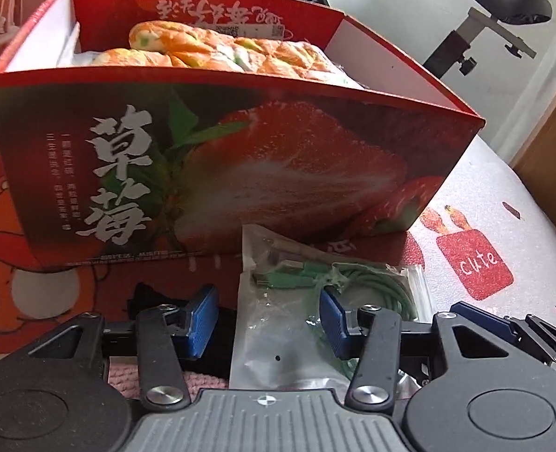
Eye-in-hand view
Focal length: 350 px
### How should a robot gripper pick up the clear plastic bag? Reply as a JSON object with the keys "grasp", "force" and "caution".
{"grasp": "pinch the bag together with the coiled cord inside it", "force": "gentle but firm enough that the slick plastic doesn't slip", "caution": "avoid tearing the thin plastic or bumping the container beside it"}

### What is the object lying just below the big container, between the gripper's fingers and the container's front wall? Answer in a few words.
A clear plastic bag with a green cord inside

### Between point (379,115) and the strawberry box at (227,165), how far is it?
8.9cm

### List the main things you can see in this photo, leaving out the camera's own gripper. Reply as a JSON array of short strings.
["open cardboard box with strawberry pictures and Chinese characters", "orange and yellow items inside the box", "clear plastic bag with a green cord", "black item", "pink textured fabric", "pale surface with red patches"]

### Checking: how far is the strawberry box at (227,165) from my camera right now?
17.4cm

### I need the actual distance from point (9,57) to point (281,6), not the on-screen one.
29.6cm

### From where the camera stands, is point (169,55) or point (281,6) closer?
point (169,55)

